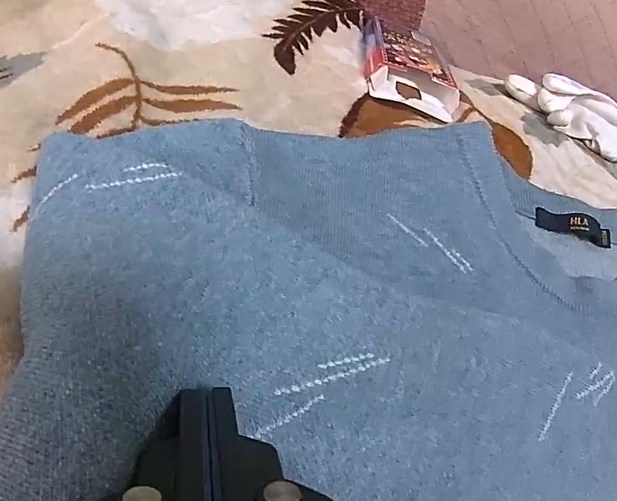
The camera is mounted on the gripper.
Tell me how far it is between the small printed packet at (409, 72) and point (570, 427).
24.4cm
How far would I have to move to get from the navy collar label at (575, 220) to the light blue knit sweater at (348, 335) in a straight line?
18.2cm
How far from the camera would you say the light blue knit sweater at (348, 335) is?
15.6cm
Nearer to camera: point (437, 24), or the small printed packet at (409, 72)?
The small printed packet at (409, 72)
